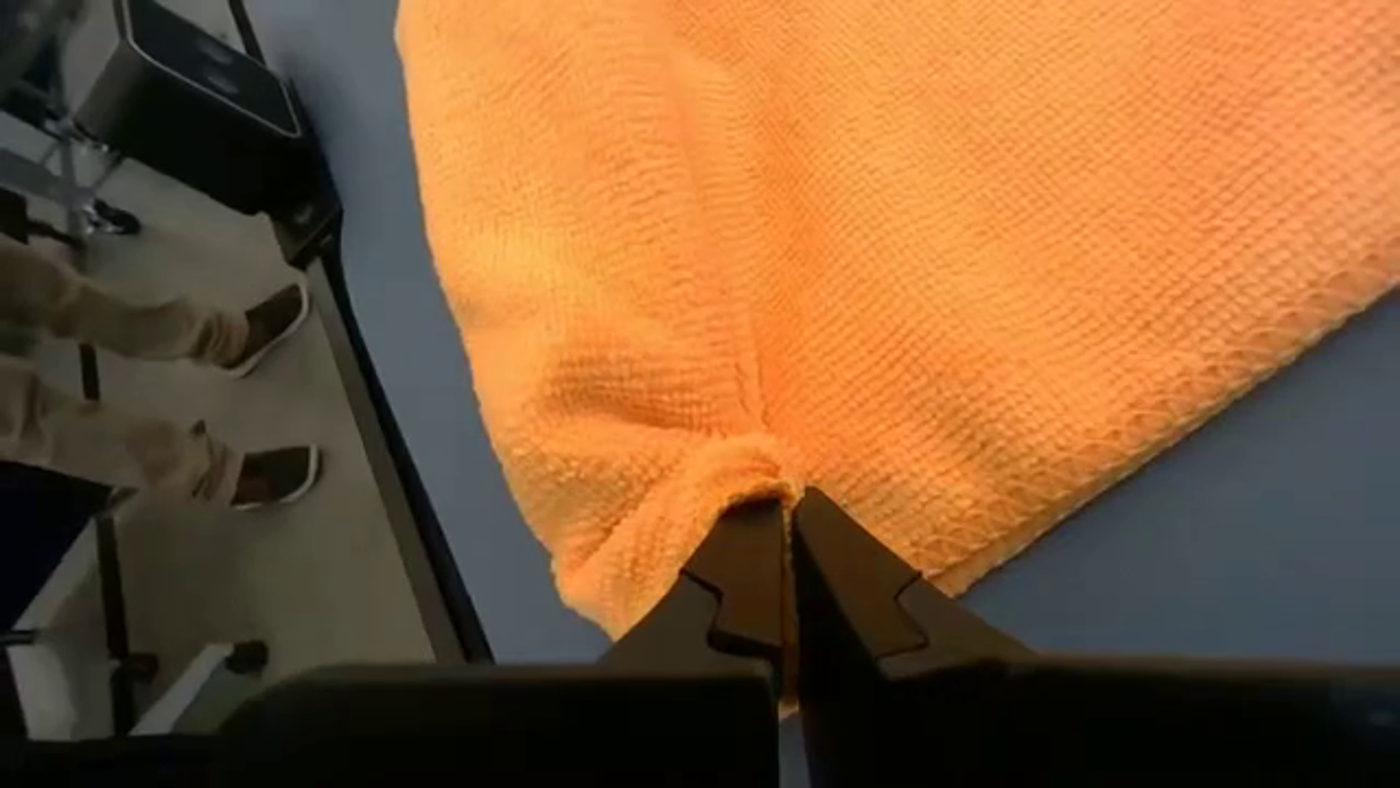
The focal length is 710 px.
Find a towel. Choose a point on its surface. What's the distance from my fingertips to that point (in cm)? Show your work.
Where the fingertips would meet: at (775, 519), depth ≈ 10.9 cm
Towel: at (753, 465), depth ≈ 10.5 cm
Ahead = object depth - fingertip depth = 10.5 - 10.9 = -0.4 cm
Right of the fingertips ≈ -0.4 cm
Down from the fingertips ≈ -0.9 cm
Total distance = sqrt(ahead^2 + right^2 + down^2) = sqrt((-0.4)^2 + (-0.4)^2 + (-0.9)^2) = 1.1 cm
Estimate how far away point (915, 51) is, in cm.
13.1
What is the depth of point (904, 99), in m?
0.13
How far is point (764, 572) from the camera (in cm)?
7.6
